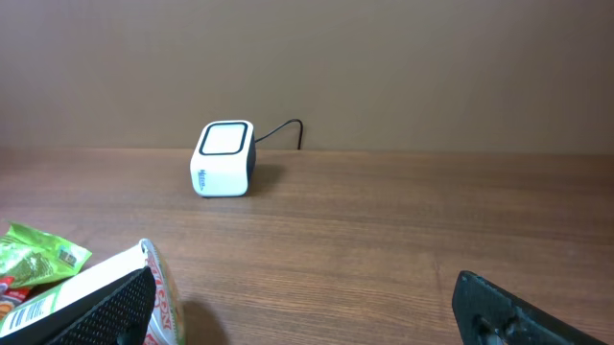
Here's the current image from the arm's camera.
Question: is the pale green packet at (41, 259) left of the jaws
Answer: Yes.

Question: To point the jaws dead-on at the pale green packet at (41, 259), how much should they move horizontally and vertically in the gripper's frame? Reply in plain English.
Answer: To center the pale green packet at (41, 259) on the tool axis, the gripper moves 0.285 m to the left and 0.154 m down.

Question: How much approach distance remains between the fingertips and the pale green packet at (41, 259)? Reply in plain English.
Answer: To be level with the pale green packet at (41, 259), the gripper must still advance 0.190 m.

